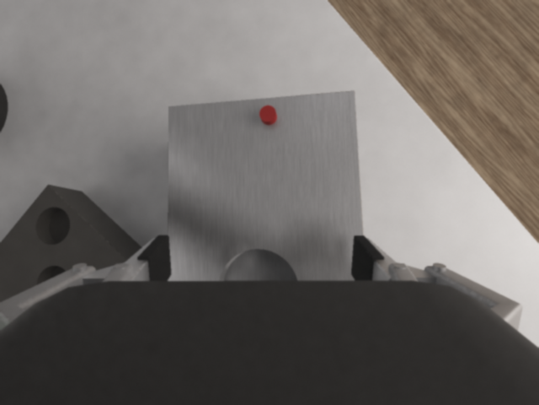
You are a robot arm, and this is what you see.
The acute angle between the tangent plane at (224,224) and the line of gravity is 90°.
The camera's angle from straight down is 10°.
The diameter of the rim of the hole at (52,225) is 3cm.
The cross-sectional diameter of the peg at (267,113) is 1cm.
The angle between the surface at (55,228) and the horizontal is 0°.
